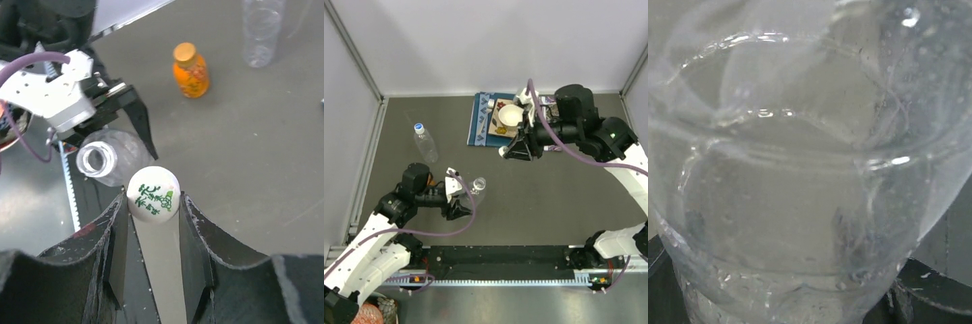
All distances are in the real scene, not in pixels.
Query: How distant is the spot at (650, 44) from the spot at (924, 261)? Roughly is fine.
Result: 301 millimeters
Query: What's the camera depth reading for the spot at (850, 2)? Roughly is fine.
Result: 370 millimeters
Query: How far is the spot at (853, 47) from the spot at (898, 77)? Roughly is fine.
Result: 50 millimeters
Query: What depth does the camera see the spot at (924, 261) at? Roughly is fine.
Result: 312 millimeters
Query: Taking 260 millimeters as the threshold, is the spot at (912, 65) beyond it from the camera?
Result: yes
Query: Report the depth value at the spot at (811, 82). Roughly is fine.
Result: 336 millimeters
